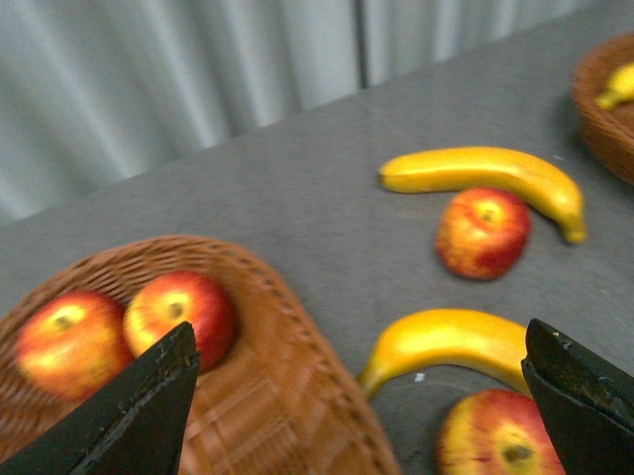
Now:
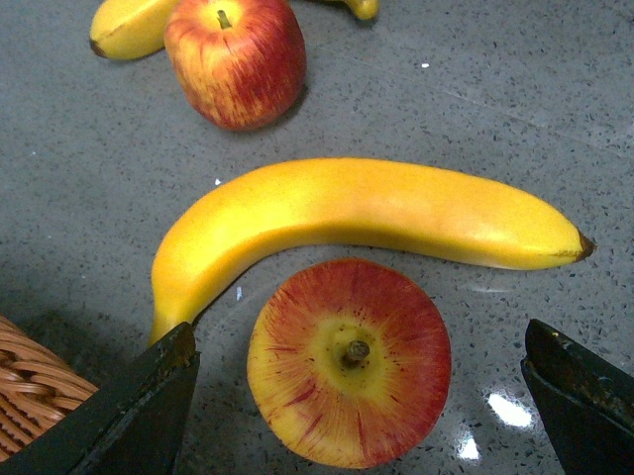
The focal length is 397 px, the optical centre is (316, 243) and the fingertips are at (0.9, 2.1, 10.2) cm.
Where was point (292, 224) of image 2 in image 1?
[484, 354]
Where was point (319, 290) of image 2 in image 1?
[509, 406]
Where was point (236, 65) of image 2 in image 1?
[486, 245]
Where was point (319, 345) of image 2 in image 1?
[497, 437]
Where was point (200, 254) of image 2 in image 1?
[417, 343]
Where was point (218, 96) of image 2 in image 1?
[464, 255]
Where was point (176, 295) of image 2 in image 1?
[389, 359]
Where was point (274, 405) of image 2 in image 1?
[463, 455]
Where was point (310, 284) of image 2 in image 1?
[504, 400]
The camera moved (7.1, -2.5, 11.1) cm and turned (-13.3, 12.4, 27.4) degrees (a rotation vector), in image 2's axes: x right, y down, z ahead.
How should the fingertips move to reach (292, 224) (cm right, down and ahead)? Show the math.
Match in image 1: (484, 354)
Lens distortion: small
With the camera's turn undone = (484, 354) rotated by (13.3, -12.4, -27.4) degrees = (399, 196)
Parallax in x = 399 - 292 = 107 px
Pixels from centre = 399 - 316 = 83 px
Depth = (focal length * move right - pixels from centre * move ahead) / parallax = (397 * 7.1 - 83 * 11.1) / 107 = (2818.7 - 921.3) / 107 = 1897.4 / 107 = 17.7 cm
Right of the camera = (x - centre x) * depth / focal length = (292 - 316) * 17.7 / 397 = -1.1 cm
Down from the camera = (y - centre y) * depth / focal length = (224 - 243) * 17.7 / 397 = -0.8 cm
Offset = (right, down, depth) - fingertips = (-1.1, -0.8, 17.7) - (0.9, 2.1, 10.2) = (-2.0, -2.9, 7.5) cm
Would the fingertips close on that exact spot? no
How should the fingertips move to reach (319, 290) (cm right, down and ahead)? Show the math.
Match in image 1: (509, 406)
Lens distortion: small
With the camera's turn undone = (509, 406) rotated by (13.3, -12.4, -27.4) degrees = (434, 227)
Parallax in x = 434 - 319 = 115 px
Pixels from centre = 434 - 316 = 118 px
Depth = (focal length * move right - pixels from centre * move ahead) / parallax = (397 * 7.1 - 118 * 11.1) / 115 = (2818.7 - 1309.8) / 115 = 1508.9 / 115 = 13.1 cm
Right of the camera = (x - centre x) * depth / focal length = (319 - 316) * 13.1 / 397 = 0.1 cm
Down from the camera = (y - centre y) * depth / focal length = (290 - 243) * 13.1 / 397 = 1.6 cm
Offset = (right, down, depth) - fingertips = (0.1, 1.6, 13.1) - (0.9, 2.1, 10.2) = (-0.8, -0.5, 2.9) cm
Would the fingertips close on that exact spot? no
